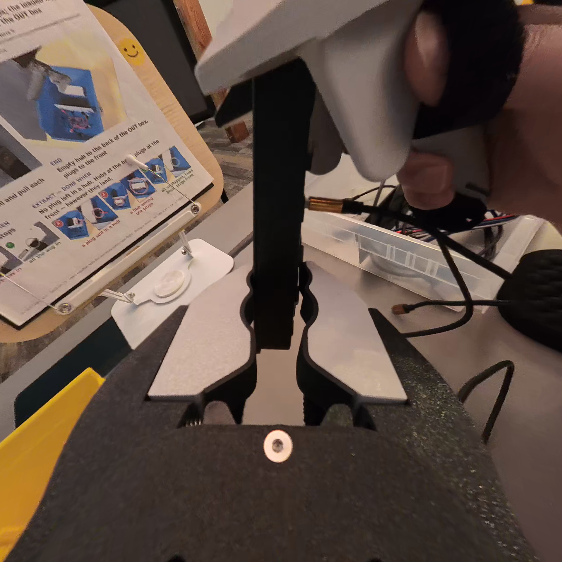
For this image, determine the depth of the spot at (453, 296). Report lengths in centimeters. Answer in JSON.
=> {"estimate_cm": 26.7}
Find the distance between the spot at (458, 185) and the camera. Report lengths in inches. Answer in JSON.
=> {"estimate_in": 4.7}
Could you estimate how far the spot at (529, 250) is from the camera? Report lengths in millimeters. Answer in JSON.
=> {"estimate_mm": 303}
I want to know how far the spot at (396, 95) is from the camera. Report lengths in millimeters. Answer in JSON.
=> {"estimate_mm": 74}
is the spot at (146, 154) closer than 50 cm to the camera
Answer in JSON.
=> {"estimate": true}
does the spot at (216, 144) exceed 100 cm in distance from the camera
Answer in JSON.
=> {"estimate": true}
